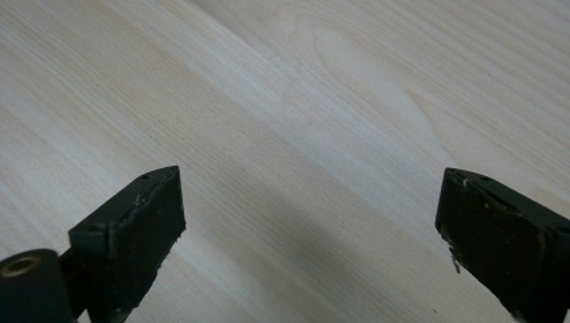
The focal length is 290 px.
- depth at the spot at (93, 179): 6.0 in.
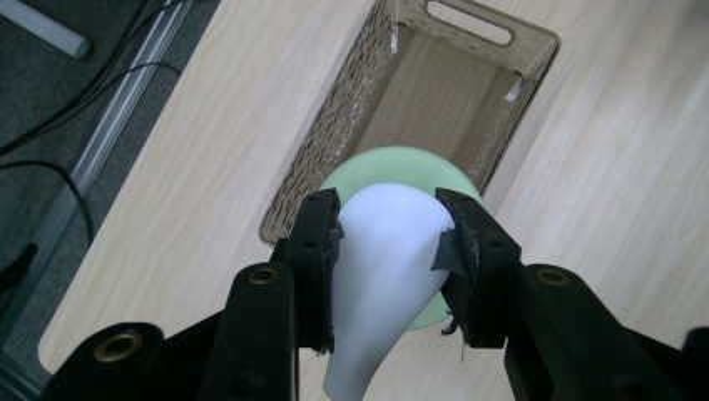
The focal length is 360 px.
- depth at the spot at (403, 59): 14.9 in.
